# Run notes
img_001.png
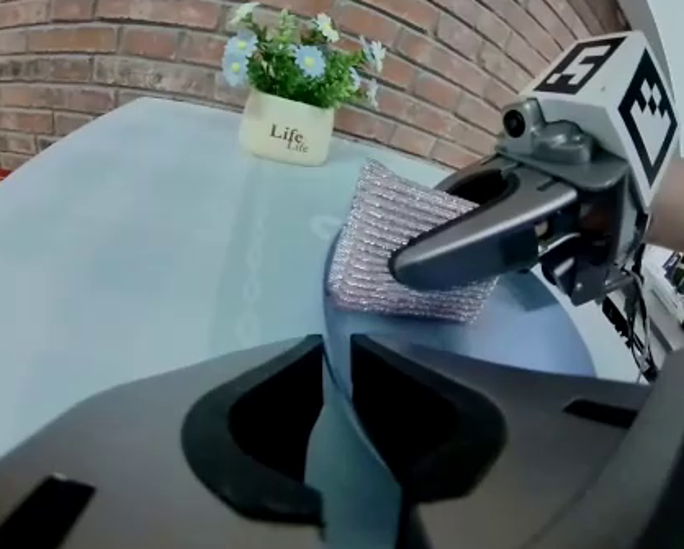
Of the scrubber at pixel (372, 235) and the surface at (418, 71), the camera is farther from the surface at (418, 71).
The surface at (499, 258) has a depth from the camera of 4.4 inches.
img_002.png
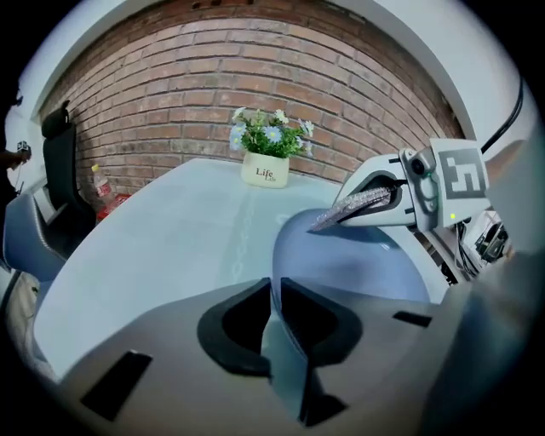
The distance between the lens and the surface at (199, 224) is 6.8 inches.
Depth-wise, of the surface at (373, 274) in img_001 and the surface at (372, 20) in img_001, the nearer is the surface at (373, 274) in img_001.
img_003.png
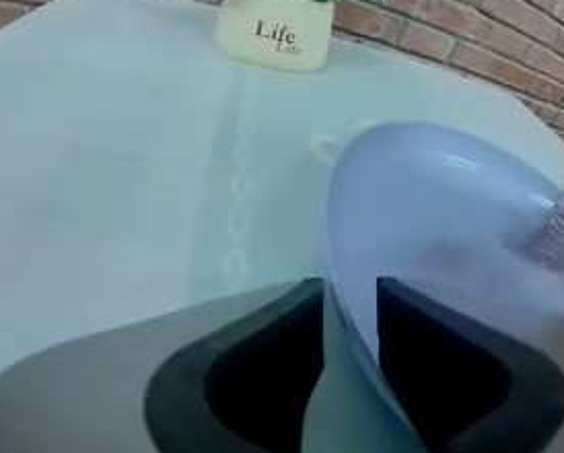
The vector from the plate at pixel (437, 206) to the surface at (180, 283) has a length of 6.5 inches.
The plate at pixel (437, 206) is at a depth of 7.8 inches.
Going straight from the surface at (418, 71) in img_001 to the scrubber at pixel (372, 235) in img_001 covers 17.5 inches.
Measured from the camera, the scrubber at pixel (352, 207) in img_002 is 5.0 inches away.
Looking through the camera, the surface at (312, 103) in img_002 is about 12.9 inches away.
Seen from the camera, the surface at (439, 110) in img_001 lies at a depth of 16.8 inches.
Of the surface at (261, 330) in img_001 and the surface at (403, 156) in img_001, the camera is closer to the surface at (261, 330) in img_001.
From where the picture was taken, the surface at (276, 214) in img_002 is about 9.1 inches away.
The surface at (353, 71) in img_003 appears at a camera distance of 13.1 inches.
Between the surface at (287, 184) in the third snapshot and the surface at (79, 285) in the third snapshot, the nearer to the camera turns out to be the surface at (79, 285) in the third snapshot.
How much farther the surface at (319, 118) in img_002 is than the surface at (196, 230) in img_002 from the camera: 7.6 inches.
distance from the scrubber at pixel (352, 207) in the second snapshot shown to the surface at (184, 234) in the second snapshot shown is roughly 8.3 inches
